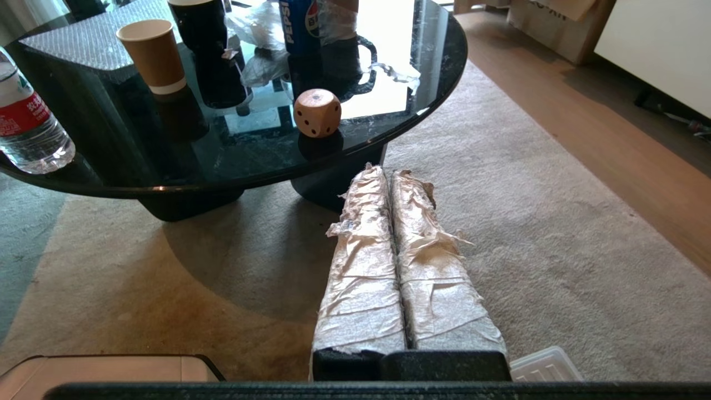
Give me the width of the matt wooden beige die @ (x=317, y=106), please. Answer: 6.3 cm
